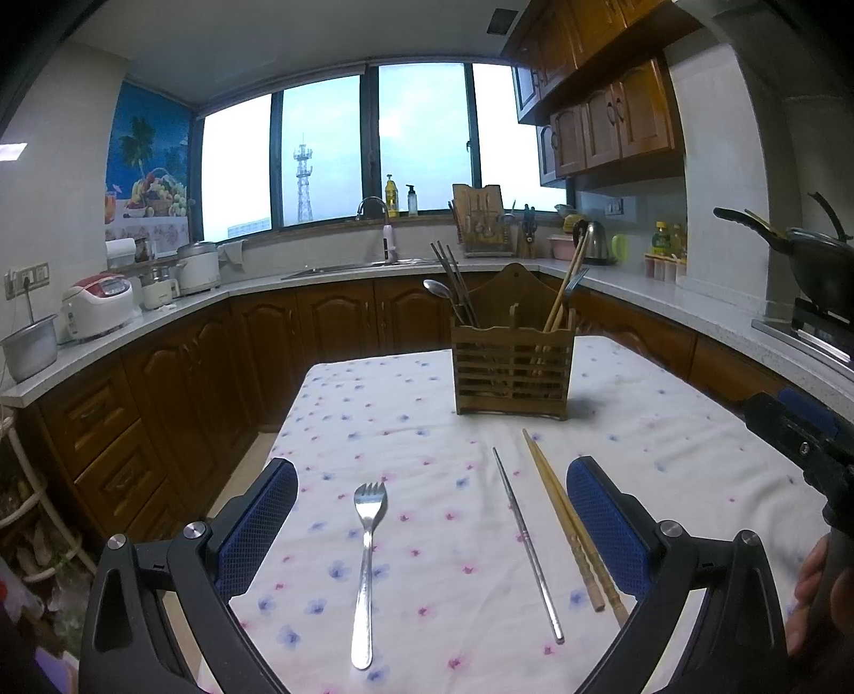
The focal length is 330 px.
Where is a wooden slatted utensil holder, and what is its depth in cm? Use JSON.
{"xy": [508, 369], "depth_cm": 38.5}
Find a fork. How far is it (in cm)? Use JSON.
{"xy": [372, 499], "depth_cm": 28.0}
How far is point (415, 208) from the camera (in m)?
1.747
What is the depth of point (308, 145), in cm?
168.3
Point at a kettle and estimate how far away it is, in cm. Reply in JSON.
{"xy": [597, 246], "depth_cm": 138.6}
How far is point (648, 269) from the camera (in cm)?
100.2
